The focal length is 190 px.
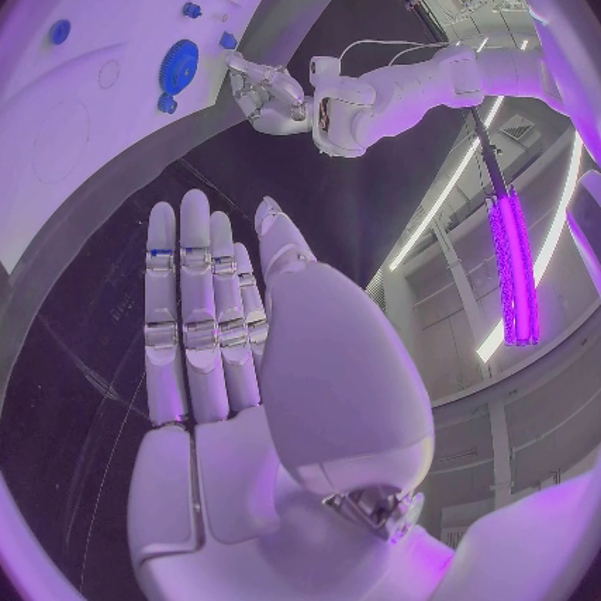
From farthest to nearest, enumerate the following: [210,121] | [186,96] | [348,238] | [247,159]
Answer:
1. [348,238]
2. [247,159]
3. [210,121]
4. [186,96]

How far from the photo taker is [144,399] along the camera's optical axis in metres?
0.49

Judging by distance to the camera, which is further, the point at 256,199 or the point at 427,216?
the point at 427,216

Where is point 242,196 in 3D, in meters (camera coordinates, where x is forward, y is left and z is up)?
(0.969, 0.322, 0.467)

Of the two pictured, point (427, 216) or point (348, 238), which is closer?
point (348, 238)

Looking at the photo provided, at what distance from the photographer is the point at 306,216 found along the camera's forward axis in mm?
1111

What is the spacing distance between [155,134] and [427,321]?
10.442ft

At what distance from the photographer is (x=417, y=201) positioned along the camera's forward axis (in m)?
1.14

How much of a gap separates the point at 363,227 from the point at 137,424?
4.745 feet

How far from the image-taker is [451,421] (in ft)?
4.78

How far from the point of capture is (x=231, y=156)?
84.2cm

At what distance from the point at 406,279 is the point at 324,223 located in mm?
2140

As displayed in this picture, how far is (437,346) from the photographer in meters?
2.29

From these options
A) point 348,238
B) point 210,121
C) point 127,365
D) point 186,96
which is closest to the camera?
point 186,96

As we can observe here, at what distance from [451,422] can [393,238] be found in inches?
64.49

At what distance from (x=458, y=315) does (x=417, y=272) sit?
2.681 feet

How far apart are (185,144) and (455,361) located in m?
3.00

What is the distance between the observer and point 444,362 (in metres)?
2.12

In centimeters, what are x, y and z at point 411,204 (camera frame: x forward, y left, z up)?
(116.1, -80.3, 53.9)

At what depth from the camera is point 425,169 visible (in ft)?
3.36

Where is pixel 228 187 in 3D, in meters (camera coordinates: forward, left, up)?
(0.926, 0.394, 0.496)

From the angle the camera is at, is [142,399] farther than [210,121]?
Yes

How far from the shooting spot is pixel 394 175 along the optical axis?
1030 millimetres
